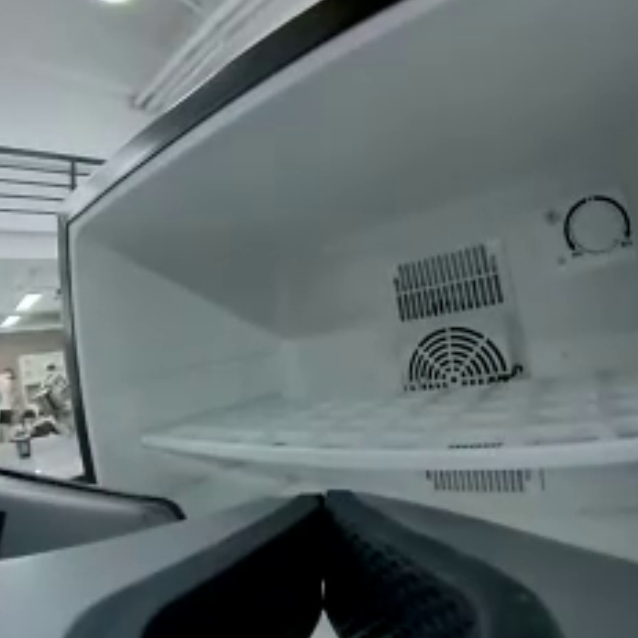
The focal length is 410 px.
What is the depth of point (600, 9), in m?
0.111
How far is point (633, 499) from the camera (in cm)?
24.2
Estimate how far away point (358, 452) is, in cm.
17.3
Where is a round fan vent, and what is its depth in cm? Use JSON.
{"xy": [449, 358], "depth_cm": 32.3}
